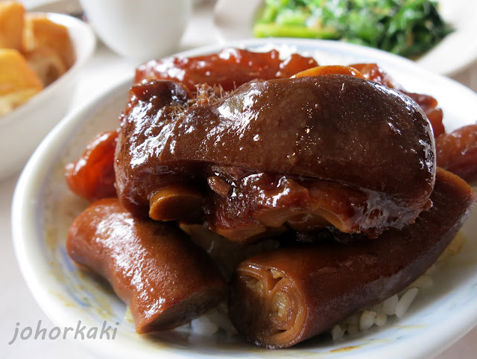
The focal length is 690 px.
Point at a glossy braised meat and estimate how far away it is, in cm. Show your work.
Pixel: (280, 150)
Endpoints: (117, 155), (432, 157)
Size in the image = √((432 − 117)² + (157 − 155)²) = 315 px
Physical size ≈ 7.0 cm
Depth = focal length × physical size ÷ size in the image = 690 × 7.0 ÷ 315 = 15.3 cm
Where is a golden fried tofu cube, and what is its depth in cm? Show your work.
Pixel: (48, 37)
Endpoints: (24, 21), (74, 56)
Size in the image = √((74 − 24)² + (56 − 21)²) = 61 px
Physical size ≈ 3.0 cm
Depth = focal length × physical size ÷ size in the image = 690 × 3.0 ÷ 61 = 33.9 cm
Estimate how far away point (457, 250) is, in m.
0.183
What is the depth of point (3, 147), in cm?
26.7
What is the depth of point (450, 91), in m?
0.213
